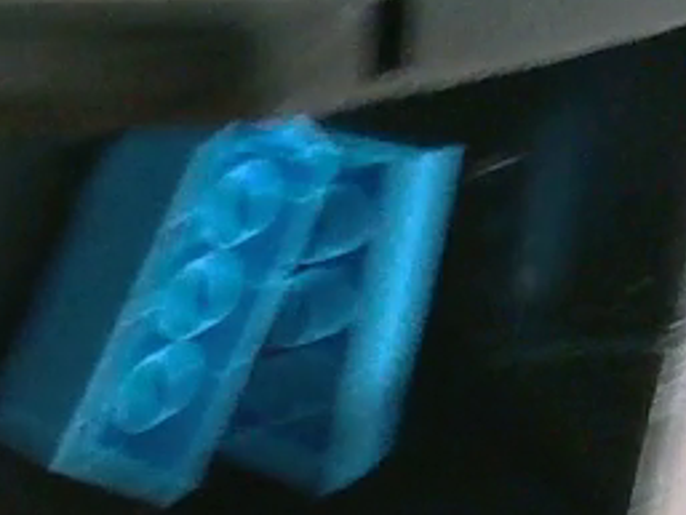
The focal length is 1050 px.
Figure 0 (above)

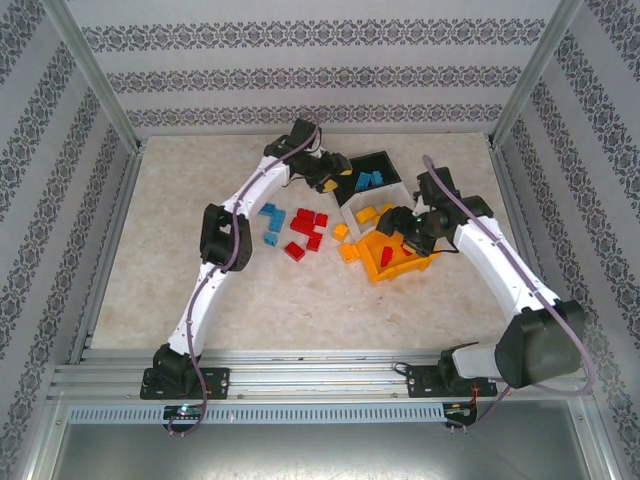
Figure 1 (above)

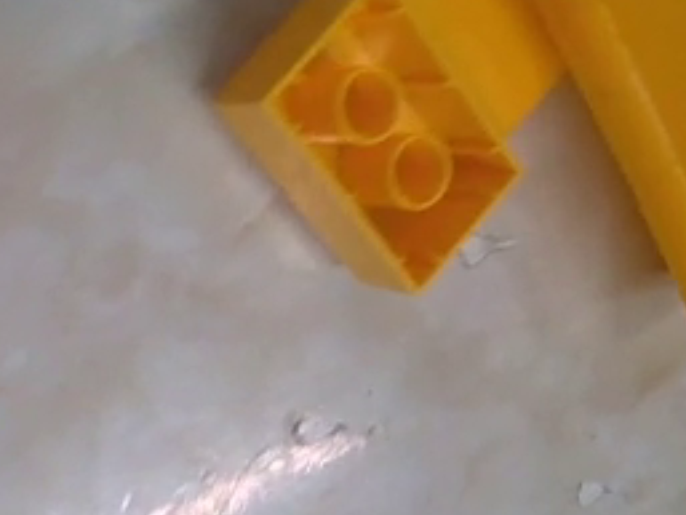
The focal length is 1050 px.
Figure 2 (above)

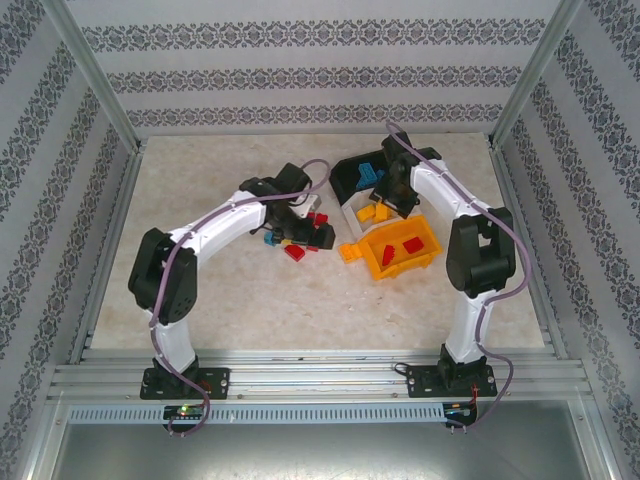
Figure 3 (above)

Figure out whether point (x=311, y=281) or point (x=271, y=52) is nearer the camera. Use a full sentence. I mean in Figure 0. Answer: In the depth comparison of point (x=271, y=52) and point (x=311, y=281), the closer one is point (x=271, y=52).
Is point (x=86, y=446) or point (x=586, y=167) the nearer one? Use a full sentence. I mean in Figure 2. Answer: Between point (x=86, y=446) and point (x=586, y=167), the one that comes first in depth is point (x=86, y=446).
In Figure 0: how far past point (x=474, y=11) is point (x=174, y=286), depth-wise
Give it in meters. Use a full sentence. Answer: Compared with point (x=474, y=11), point (x=174, y=286) is farther from the lens by 0.058 meters.
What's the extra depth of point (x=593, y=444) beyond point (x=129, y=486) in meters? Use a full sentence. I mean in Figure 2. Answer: Depth-wise, point (x=593, y=444) exceeds point (x=129, y=486) by 0.066 meters.
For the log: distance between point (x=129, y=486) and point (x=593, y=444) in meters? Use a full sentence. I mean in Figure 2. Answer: From point (x=129, y=486) to point (x=593, y=444) it is 0.119 meters.
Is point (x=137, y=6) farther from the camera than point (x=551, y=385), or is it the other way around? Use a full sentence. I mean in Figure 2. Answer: Between point (x=137, y=6) and point (x=551, y=385), the greater distance from the camera belongs to point (x=551, y=385).
